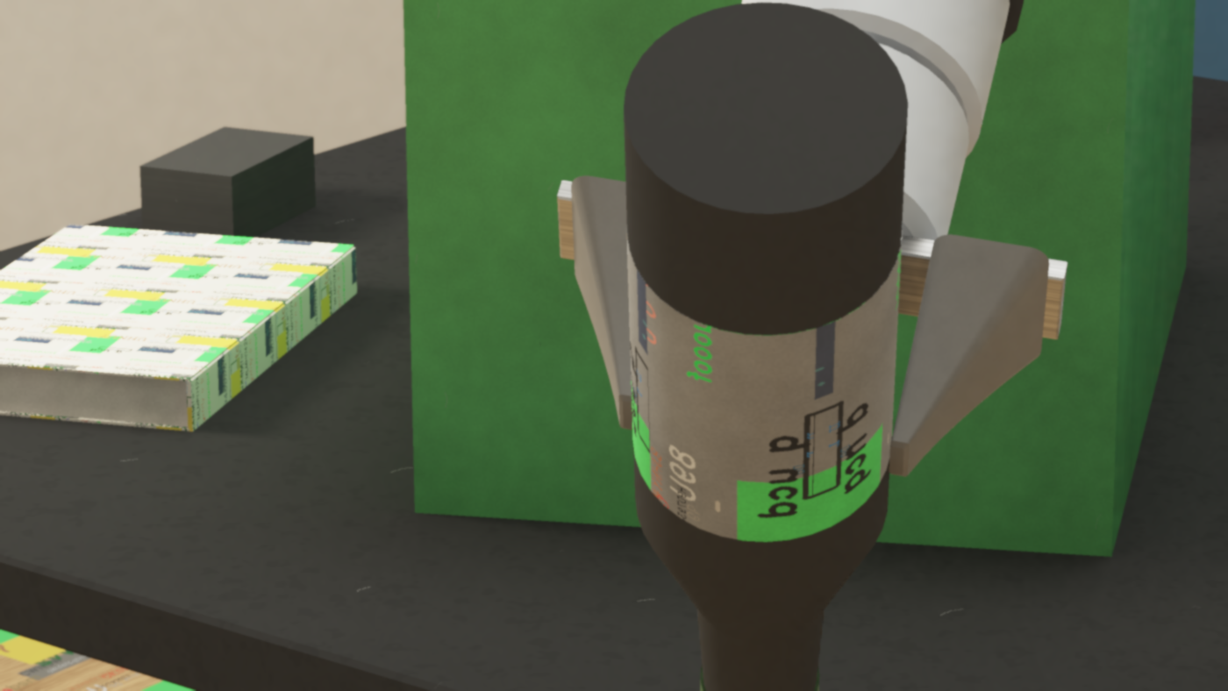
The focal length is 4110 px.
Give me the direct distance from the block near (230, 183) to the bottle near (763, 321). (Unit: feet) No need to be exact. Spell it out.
three feet

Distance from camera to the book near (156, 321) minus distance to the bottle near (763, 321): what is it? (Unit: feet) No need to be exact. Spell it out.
three feet

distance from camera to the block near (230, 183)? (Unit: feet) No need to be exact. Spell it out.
six feet

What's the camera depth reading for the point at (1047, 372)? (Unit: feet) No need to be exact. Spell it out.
five feet

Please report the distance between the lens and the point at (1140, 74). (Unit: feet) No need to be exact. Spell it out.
five feet

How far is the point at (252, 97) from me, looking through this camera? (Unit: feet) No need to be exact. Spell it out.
fifteen feet

